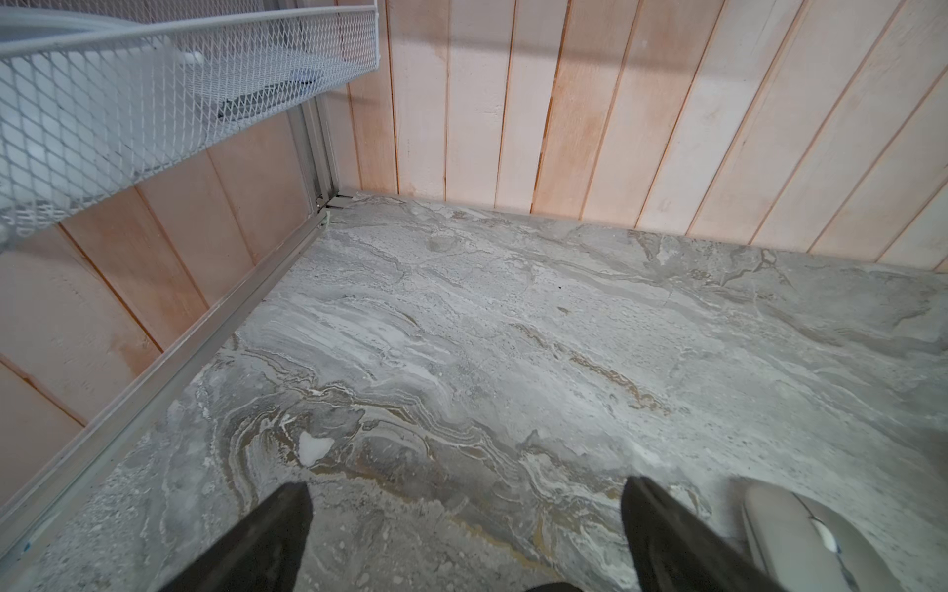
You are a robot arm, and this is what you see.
Q1. How far in front of the end effector tip, along its axis, is the mouse @ (811, 549), in mm? Number only.
A1. 35

Q2. Measure how far the mouse @ (811, 549) sits above or below the gripper's centerline in the wrist view. Answer in mm.
A2. down: 93

Q3. The mouse @ (811, 549): left or right of the hand?
A3. right

